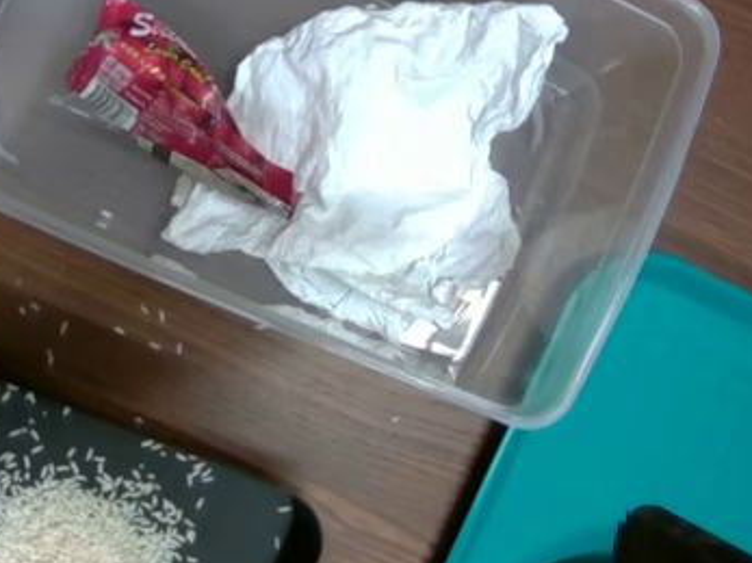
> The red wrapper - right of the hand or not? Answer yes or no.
no
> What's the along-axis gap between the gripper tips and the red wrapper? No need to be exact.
approximately 28 cm
